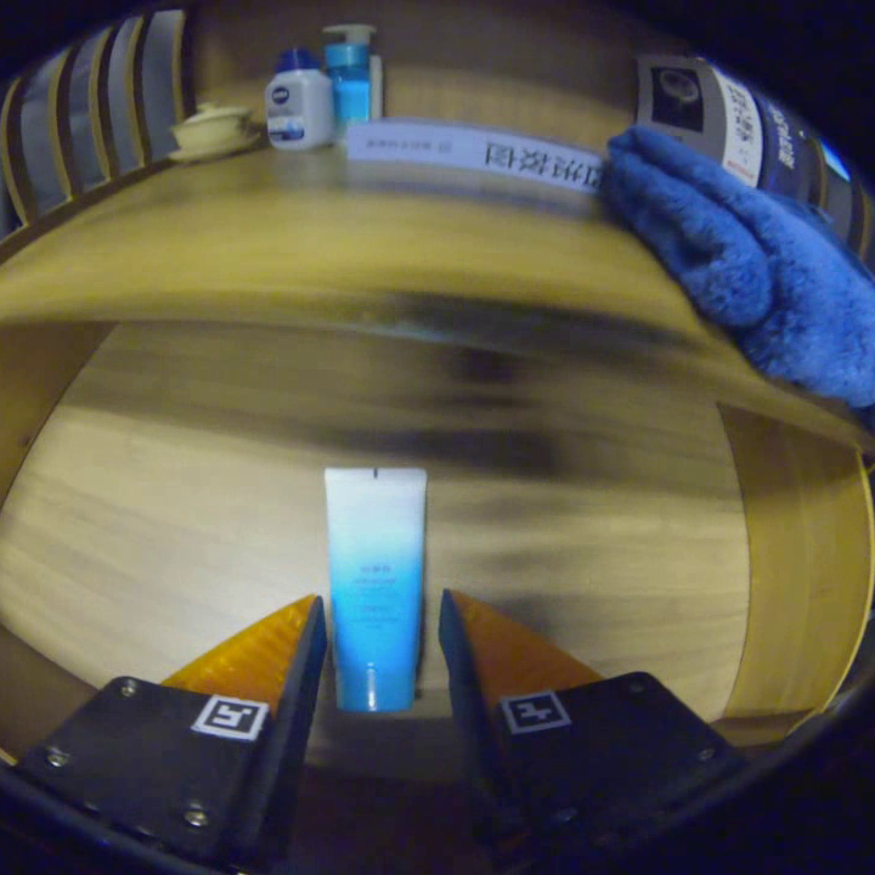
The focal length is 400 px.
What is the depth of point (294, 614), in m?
0.12
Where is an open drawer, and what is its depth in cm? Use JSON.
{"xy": [145, 521], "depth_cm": 16.4}
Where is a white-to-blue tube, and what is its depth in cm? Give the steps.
Pixel: (376, 585)
Edges: (329, 590), (424, 590)
Apparent size = 424 − 329 = 95 px
Physical size ≈ 3.3 cm
Depth = focal length × physical size / apparent size = 400 × 3.3 / 95 = 13.9 cm
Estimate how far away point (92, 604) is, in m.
0.14
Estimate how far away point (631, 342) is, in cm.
8.7
